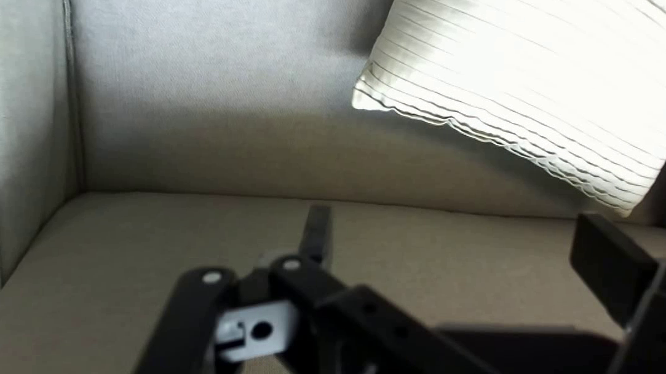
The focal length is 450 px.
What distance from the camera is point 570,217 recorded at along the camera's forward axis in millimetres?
634

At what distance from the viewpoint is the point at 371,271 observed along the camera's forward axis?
1.481 feet

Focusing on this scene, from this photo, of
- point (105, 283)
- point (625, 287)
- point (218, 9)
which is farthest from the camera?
point (218, 9)

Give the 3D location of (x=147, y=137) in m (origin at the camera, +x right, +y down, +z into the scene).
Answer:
(-0.201, -0.054, 0.507)

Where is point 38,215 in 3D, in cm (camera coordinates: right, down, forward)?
(-28.5, 2.7, 45.7)

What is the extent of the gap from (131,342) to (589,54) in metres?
0.453

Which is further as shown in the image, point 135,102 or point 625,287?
point 135,102

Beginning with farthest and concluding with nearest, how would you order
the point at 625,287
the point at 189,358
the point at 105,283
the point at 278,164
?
the point at 278,164 → the point at 105,283 → the point at 625,287 → the point at 189,358

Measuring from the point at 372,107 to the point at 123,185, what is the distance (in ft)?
0.977

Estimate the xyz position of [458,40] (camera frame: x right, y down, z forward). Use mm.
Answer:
(113, -131, 398)

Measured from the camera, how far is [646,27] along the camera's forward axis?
39.2 cm

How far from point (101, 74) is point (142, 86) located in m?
0.040

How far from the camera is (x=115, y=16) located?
0.452 metres

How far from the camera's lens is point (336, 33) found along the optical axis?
48.2cm

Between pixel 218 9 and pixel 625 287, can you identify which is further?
pixel 218 9

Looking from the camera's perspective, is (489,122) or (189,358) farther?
(489,122)

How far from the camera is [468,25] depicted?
15.41 inches

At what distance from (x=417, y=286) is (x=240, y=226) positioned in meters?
0.195

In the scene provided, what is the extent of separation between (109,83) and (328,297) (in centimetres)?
46.2

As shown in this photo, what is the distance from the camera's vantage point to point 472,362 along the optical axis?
0.074 metres

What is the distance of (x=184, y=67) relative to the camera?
0.479 metres

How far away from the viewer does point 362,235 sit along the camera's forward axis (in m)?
0.506

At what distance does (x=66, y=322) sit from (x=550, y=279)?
463mm
